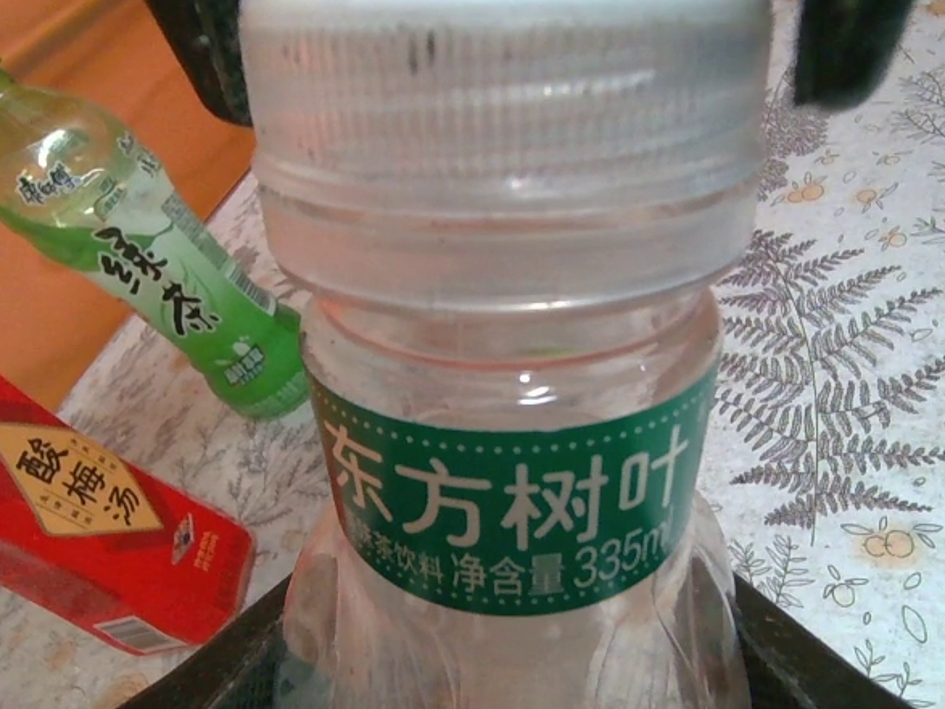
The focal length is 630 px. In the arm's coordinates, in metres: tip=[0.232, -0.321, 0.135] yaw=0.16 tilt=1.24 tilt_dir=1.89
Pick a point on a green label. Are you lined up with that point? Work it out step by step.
Green label: pixel (515, 524)
Spot straight below the gripper: (511, 587)
Offset right in the image ≈ 0.013 m
Offset up in the image ≈ -0.007 m, ignoring height (the point only appears above the landing spot because of the viewpoint)
Image right, in the arm's axes = (cos(yaw), sin(yaw)) = (cos(0.16), sin(0.16)) = (0.987, 0.159)
Image up, in the arm's axes = (-sin(yaw), cos(yaw)) = (-0.159, 0.987)
Move = offset right * image right + offset up * image up = 0.013 * (0.987, 0.159) + (-0.007) * (-0.159, 0.987) = (0.014, -0.005) m
Target = tip + move = (0.232, -0.321) + (0.014, -0.005) = (0.246, -0.326) m
Distance to move = sqrt(0.014^2 + (-0.005)^2) = 0.015 m
Lined up (within 0.02 m)? 0.015 < 0.02, so yes
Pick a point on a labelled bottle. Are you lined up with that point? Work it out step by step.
Labelled bottle: pixel (507, 174)
Spot straight below the gripper: (511, 587)
Offset right in the image ≈ 0.025 m
Offset up in the image ≈ 0.012 m
Image right, in the arm's axes = (cos(yaw), sin(yaw)) = (cos(0.16), sin(0.16)) = (0.987, 0.159)
Image up, in the arm's axes = (-sin(yaw), cos(yaw)) = (-0.159, 0.987)
Move = offset right * image right + offset up * image up = 0.025 * (0.987, 0.159) + 0.012 * (-0.159, 0.987) = (0.023, 0.016) m
Target = tip + move = (0.232, -0.321) + (0.023, 0.016) = (0.255, -0.305) m
Distance to move = sqrt(0.023^2 + 0.016^2) = 0.028 m
Lined up (within 0.02 m)? 0.028 >= 0.02, so no
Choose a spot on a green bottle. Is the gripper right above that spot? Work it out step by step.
Green bottle: pixel (71, 182)
Spot straight below the gripper: (511, 587)
Offset right in the image ≈ -0.183 m
Offset up in the image ≈ 0.191 m
Image right, in the arm's axes = (cos(yaw), sin(yaw)) = (cos(0.16), sin(0.16)) = (0.987, 0.159)
Image up, in the arm's axes = (-sin(yaw), cos(yaw)) = (-0.159, 0.987)
Move = offset right * image right + offset up * image up = -0.183 * (0.987, 0.159) + 0.191 * (-0.159, 0.987) = (-0.211, 0.159) m
Target = tip + move = (0.232, -0.321) + (-0.211, 0.159) = (0.021, -0.162) m
Distance to move = sqrt((-0.211)^2 + 0.159^2) = 0.264 m
Lined up (within 0.02 m)? 0.264 >= 0.02, so no
